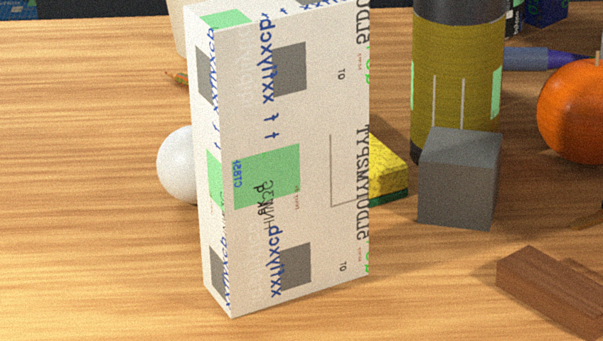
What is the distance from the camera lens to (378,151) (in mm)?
843

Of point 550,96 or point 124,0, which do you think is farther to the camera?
point 124,0

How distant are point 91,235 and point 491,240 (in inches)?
9.77

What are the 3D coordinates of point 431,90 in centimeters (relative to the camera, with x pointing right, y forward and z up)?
(8.4, 83.7, 5.2)

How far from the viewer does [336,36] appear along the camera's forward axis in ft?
2.22

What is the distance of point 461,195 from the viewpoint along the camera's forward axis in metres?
0.79

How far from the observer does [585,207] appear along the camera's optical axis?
0.82 meters

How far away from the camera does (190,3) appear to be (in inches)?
39.14

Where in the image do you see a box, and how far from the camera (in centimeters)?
(279,145), 69.1 centimeters

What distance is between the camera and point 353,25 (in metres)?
0.68

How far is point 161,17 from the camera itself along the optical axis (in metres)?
1.10

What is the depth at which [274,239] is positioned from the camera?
0.72 metres

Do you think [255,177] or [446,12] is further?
[446,12]

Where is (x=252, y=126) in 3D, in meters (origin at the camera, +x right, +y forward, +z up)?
(-0.025, 0.677, 0.023)

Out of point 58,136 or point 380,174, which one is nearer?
point 380,174

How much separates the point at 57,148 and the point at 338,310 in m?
0.28

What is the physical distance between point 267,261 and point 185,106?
0.26 metres

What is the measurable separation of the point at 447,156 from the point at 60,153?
0.918ft
